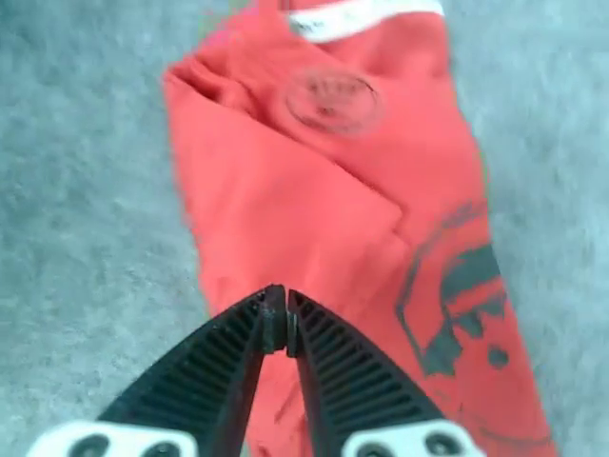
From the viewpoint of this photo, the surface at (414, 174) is 17.9 centimeters away.
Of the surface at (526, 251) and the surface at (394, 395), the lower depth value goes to the surface at (394, 395).
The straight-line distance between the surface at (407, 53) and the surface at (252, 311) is 11.5 centimeters.
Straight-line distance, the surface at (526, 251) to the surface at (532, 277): 1.3 centimeters.
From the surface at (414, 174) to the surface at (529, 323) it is 9.7 centimeters.
